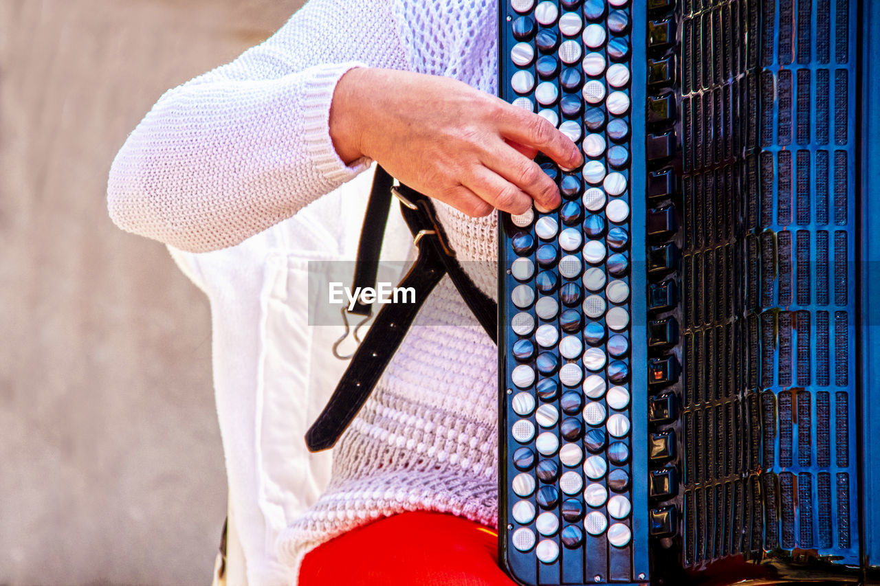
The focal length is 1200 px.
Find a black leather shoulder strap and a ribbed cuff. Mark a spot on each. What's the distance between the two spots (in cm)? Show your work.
Black leather shoulder strap: pixel (395, 315), depth ≈ 91.8 cm
Ribbed cuff: pixel (322, 123), depth ≈ 83.3 cm
Gap across the image ≈ 14.2 cm
Depth gap = 91.8 − 83.3 = 8.5 cm
Straight-line distance = √(gap across the image² + depth gap²) = √(14.2² + 8.5²) = 16.5 cm
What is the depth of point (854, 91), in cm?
75.0
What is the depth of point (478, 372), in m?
0.898
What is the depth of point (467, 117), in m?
0.790
